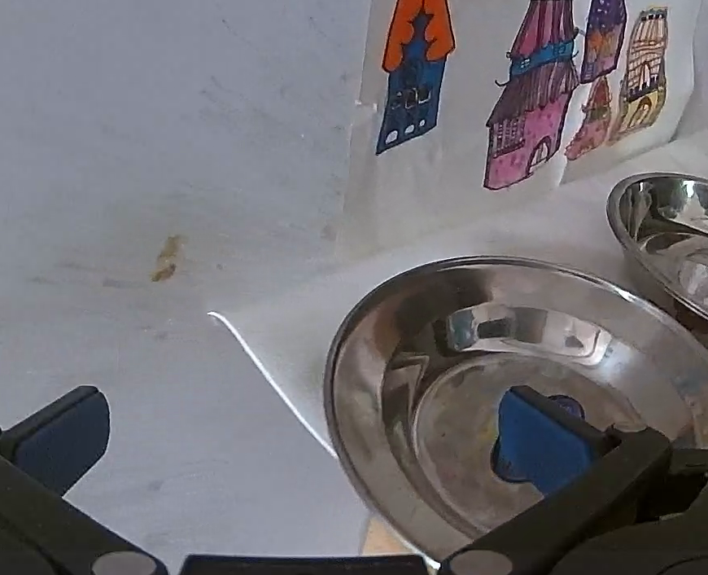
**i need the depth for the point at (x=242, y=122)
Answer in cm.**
Approximately 20.9 centimetres

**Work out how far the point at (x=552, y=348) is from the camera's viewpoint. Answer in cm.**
Approximately 23.1 centimetres

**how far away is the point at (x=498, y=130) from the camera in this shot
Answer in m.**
Approximately 0.311 metres

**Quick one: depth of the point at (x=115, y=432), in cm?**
Approximately 24.7 centimetres

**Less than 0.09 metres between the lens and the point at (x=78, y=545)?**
Yep

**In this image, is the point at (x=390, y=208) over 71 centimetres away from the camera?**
Nope

